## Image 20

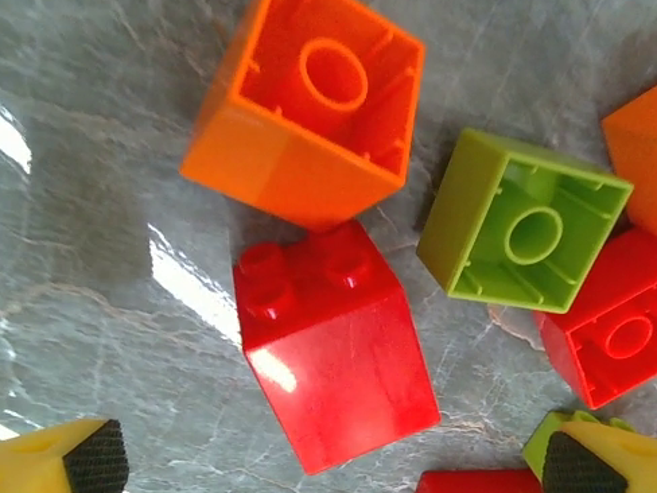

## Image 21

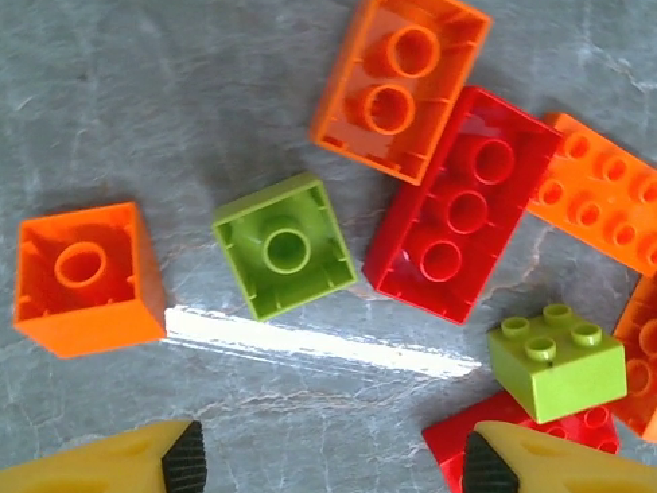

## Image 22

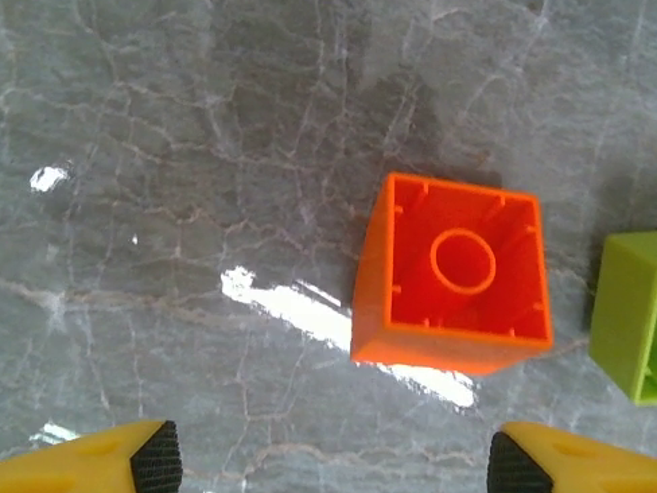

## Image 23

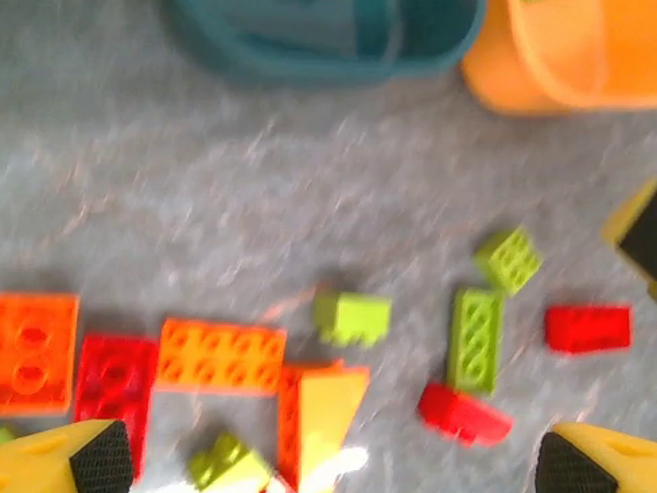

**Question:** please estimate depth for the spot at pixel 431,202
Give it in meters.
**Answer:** roughly 0.34 m

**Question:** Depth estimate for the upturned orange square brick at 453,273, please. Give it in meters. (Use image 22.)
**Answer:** roughly 0.11 m

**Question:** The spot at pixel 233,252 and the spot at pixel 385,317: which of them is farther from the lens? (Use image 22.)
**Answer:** the spot at pixel 233,252

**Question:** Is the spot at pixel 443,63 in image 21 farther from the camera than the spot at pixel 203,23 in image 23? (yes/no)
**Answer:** no

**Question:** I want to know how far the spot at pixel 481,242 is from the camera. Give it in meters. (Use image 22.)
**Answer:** roughly 0.10 m

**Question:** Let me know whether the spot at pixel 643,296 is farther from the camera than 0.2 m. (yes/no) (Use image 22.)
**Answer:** no

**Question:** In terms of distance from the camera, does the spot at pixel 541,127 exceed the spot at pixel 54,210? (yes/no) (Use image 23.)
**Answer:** yes

